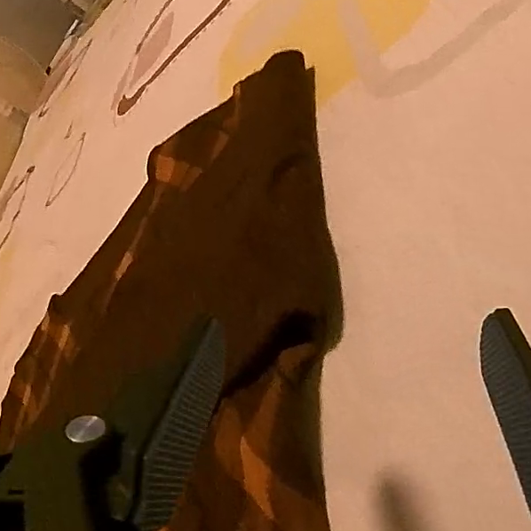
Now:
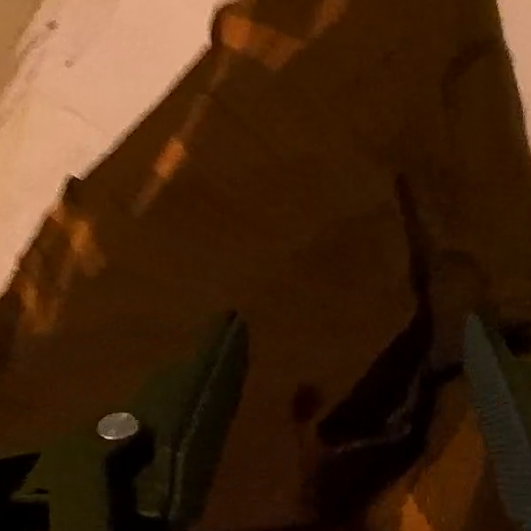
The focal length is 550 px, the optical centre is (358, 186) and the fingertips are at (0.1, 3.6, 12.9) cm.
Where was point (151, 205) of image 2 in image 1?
[110, 302]
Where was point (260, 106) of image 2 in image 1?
[176, 219]
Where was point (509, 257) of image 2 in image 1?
[308, 301]
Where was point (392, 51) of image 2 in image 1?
[249, 173]
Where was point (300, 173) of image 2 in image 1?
[197, 263]
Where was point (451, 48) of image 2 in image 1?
[275, 161]
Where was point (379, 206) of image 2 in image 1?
[239, 275]
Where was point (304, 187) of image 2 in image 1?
[199, 272]
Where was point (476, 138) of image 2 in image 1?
[290, 221]
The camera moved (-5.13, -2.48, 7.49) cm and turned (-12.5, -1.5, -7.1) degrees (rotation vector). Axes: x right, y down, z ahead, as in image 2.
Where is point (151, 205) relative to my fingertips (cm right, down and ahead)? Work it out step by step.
Same point in image 1: (110, 302)
Lens distortion: too large to triangulate
Depth by eye ≈ 24.4 cm
Right of the camera ≈ -9.7 cm
Down from the camera ≈ 0.9 cm
Offset = (right, down, depth) − fingertips = (-9.7, 0.9, 24.4) − (0.1, 3.6, 12.9) = (-9.8, -2.7, 11.5) cm
Between the fingers? no
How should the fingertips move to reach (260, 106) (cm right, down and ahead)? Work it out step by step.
Same point in image 1: (176, 219)
Lens distortion: too large to triangulate
Depth by eye ≈ 21.4 cm
Right of the camera = (x − centre x) × depth / focal length = (260 − 358) × 21.4 / 550 = -3.8 cm
Down from the camera = (y − centre y) × depth / focal length = (106 − 186) × 21.4 / 550 = -3.1 cm
Offset = (right, down, depth) − fingertips = (-3.8, -3.1, 21.4) − (0.1, 3.6, 12.9) = (-3.9, -6.7, 8.5) cm
Between the fingers? no
